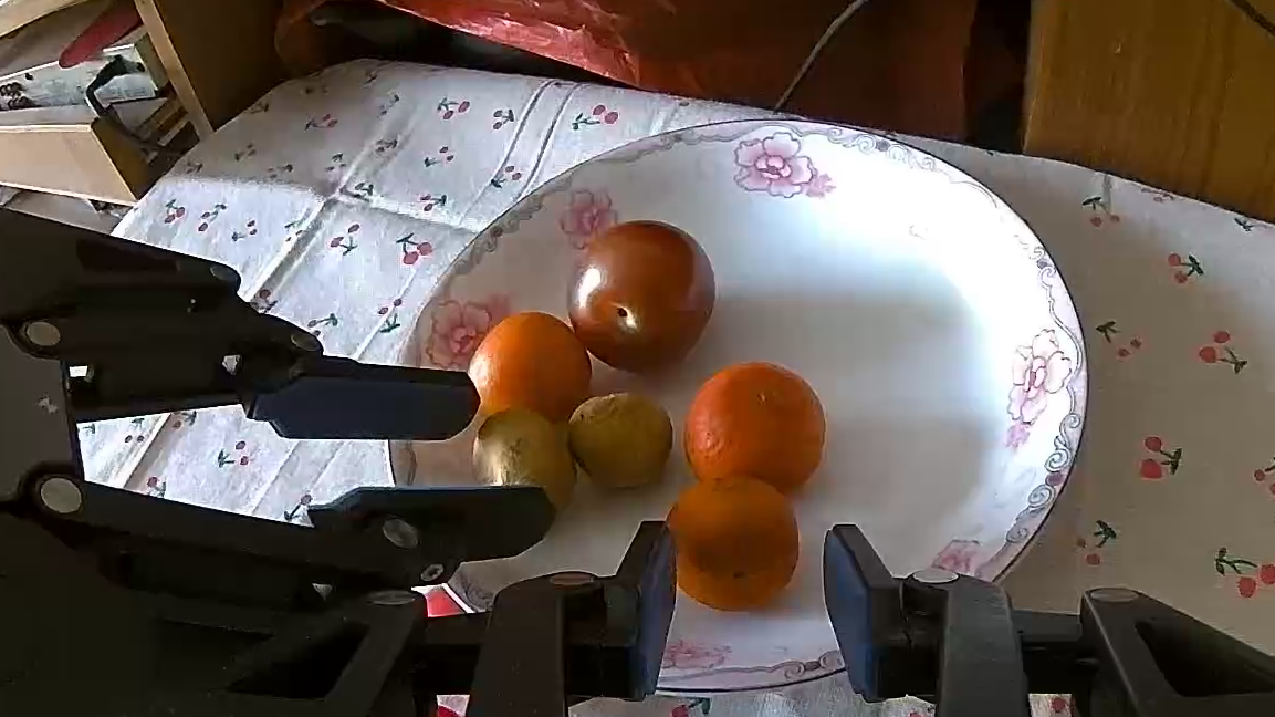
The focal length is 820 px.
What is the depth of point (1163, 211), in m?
0.245
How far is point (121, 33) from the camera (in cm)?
34.1
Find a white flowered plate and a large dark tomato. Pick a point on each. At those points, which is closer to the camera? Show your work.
White flowered plate: at (874, 270), depth ≈ 24.8 cm
Large dark tomato: at (640, 286), depth ≈ 21.5 cm
Comparison: 21.5 < 24.8
Answer: large dark tomato
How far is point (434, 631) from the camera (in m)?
0.086
